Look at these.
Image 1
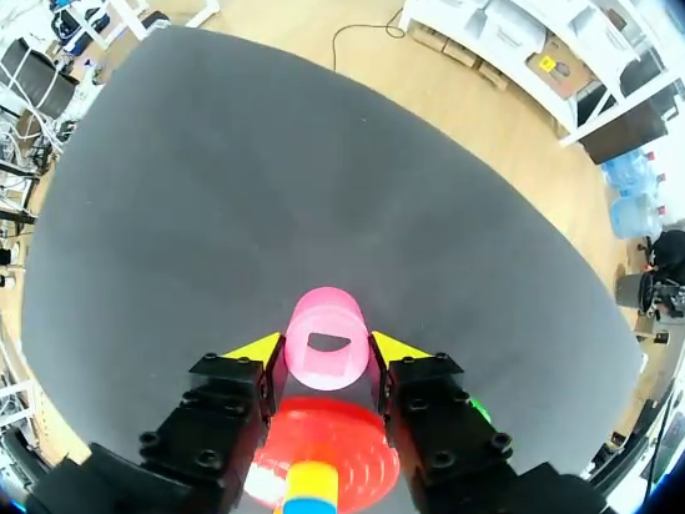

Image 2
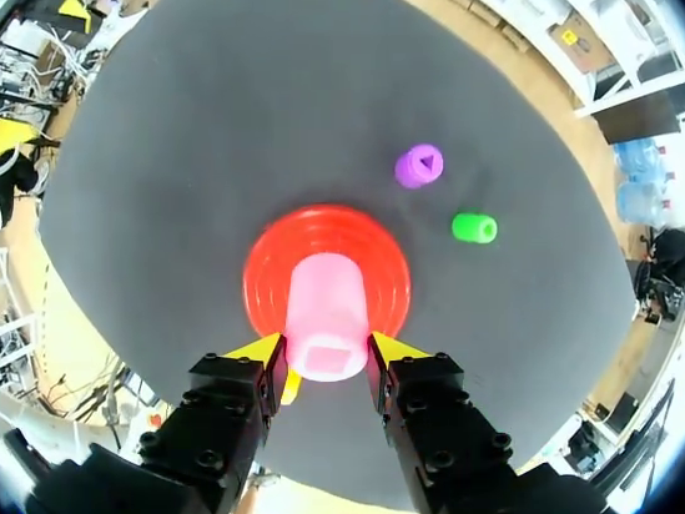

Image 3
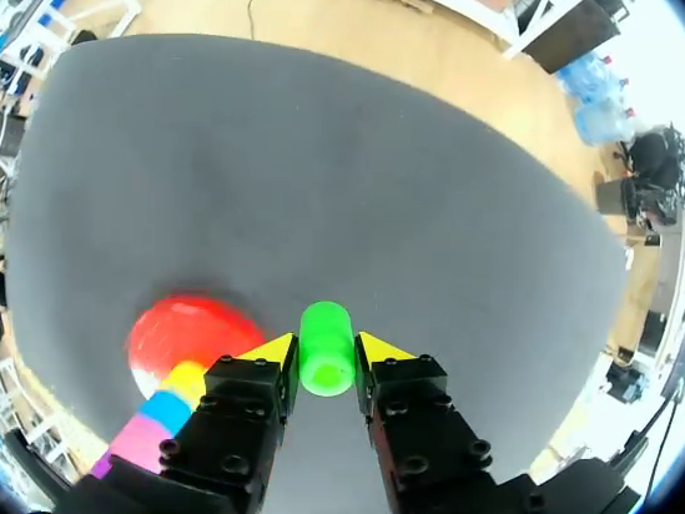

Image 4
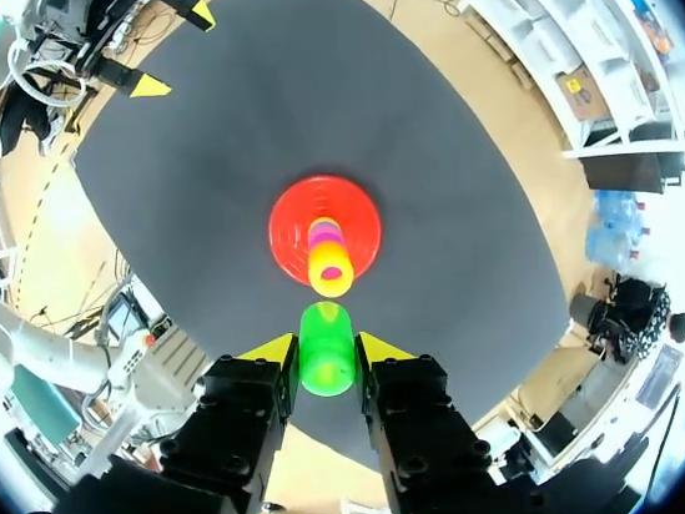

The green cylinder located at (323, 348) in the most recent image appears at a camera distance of 10.2 centimeters.
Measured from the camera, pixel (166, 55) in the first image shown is 20.1 centimeters away.
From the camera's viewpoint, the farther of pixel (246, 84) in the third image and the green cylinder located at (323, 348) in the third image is pixel (246, 84) in the third image.
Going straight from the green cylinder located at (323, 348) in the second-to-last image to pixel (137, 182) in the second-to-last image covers 25.1 centimeters.
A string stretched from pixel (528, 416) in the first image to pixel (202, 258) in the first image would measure 40.0 centimeters.
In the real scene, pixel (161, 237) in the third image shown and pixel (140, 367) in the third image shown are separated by 14.7 centimeters, point to point.
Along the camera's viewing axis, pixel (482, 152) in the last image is 40.1 centimeters out.
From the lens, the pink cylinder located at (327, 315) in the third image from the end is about 10.2 centimeters away.
